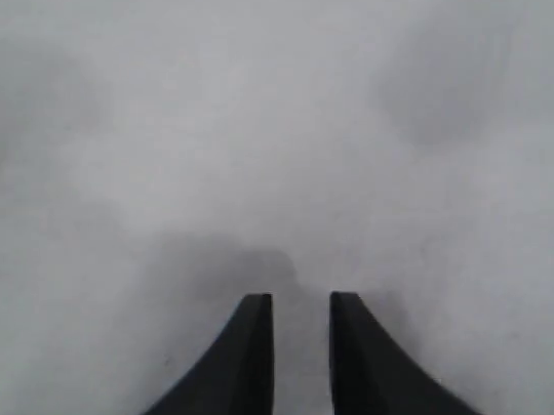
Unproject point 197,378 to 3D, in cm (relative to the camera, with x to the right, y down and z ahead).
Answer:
(-1.3, 2.7, 8.2)

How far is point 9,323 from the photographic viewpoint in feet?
0.453

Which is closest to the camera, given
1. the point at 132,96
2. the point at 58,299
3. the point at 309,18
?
the point at 58,299

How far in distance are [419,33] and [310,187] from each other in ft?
0.259

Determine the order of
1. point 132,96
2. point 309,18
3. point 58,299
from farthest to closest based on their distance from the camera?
point 309,18 → point 132,96 → point 58,299

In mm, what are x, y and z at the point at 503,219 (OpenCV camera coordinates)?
(79, 4, 176)

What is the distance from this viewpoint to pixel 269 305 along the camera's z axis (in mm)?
111

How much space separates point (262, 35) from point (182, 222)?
0.073 meters

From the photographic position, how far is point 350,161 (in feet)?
0.561

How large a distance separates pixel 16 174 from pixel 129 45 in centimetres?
5.4

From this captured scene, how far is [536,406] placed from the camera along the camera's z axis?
0.524ft

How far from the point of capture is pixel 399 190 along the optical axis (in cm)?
17.2

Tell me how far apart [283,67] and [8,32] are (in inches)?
3.42

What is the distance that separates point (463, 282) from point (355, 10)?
0.349ft

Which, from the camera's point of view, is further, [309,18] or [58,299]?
[309,18]

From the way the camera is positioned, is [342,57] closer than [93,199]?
No

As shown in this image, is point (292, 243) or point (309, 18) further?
point (309, 18)

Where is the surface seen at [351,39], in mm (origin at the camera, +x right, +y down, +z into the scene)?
(27, -62, 185)

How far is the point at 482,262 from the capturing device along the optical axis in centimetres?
17.0

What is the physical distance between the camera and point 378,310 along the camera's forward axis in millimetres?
158

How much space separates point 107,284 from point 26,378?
0.030 metres

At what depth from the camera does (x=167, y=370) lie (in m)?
0.142

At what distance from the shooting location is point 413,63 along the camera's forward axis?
0.616 ft
